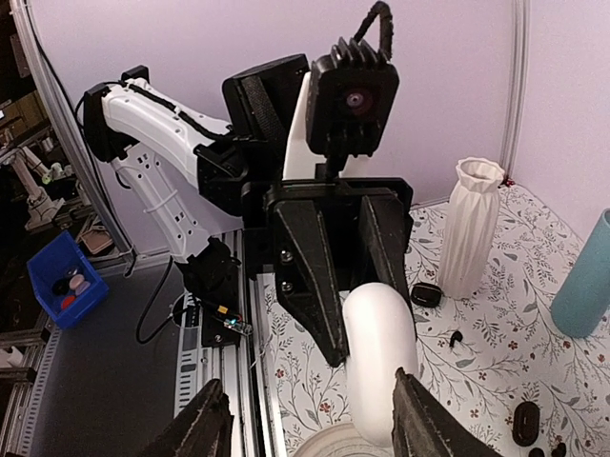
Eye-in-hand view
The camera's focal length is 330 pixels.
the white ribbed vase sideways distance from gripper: 0.229 m to the right.
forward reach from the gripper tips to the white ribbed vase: 0.313 m.
